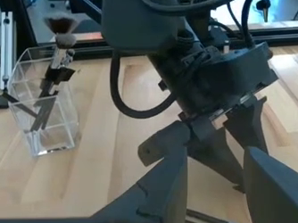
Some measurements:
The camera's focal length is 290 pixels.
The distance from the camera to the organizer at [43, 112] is 14 inches.
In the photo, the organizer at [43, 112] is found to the left of the gripper.
